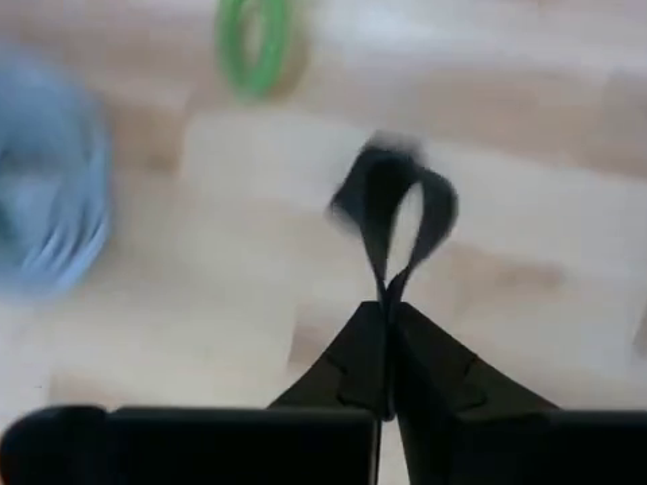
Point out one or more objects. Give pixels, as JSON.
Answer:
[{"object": "binder clip", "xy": [391, 214]}]

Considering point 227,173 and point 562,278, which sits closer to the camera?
point 562,278

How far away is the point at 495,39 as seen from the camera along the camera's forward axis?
185 mm

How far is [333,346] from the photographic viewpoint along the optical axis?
78 millimetres

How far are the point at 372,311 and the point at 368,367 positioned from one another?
0.093 feet

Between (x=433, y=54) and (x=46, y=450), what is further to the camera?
(x=433, y=54)

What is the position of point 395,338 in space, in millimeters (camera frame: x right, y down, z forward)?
(14, 19, 85)

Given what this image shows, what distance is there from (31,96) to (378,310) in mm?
225

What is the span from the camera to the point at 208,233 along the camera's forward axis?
23.5cm

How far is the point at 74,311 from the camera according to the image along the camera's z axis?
0.873ft

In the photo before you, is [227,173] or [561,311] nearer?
[561,311]

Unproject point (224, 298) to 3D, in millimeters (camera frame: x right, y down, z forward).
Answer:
(-53, 30, 238)

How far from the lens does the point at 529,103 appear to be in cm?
18.5

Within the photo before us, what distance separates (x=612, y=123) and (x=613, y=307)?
0.264 feet

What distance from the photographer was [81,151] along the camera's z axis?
0.241m

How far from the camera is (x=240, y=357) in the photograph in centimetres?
24.1

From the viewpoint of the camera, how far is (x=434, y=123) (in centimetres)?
19.7

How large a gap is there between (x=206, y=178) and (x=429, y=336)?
0.176 metres
